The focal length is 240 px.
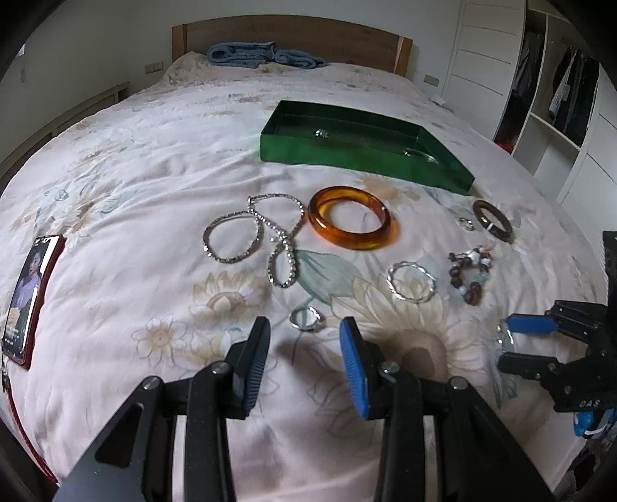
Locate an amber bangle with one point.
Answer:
(353, 218)

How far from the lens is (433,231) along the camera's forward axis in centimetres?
21.1

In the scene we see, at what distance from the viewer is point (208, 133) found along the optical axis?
0.32 m

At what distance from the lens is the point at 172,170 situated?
0.24m

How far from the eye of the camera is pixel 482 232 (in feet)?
0.75

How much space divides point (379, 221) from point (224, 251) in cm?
14.0

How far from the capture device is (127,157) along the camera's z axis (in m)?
0.27

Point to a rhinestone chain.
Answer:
(254, 235)

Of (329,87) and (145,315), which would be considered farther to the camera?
(329,87)

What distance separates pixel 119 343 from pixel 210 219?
0.13 metres

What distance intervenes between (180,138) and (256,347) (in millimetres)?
364

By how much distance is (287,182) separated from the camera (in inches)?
9.37

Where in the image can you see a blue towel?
(262,53)

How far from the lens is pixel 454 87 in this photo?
4.562 feet

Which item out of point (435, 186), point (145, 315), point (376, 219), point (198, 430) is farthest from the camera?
point (435, 186)

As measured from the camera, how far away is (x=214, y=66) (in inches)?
38.84

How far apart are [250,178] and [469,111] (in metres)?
2.15

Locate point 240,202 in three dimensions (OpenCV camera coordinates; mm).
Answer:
(-60, -53, 209)

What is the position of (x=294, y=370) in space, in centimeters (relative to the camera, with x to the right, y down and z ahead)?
(-0.6, 6.2, 12.3)

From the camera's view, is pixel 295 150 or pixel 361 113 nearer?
pixel 295 150

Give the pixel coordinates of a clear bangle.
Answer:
[420,154]

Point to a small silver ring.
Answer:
(306, 319)

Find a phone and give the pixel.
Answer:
(26, 297)
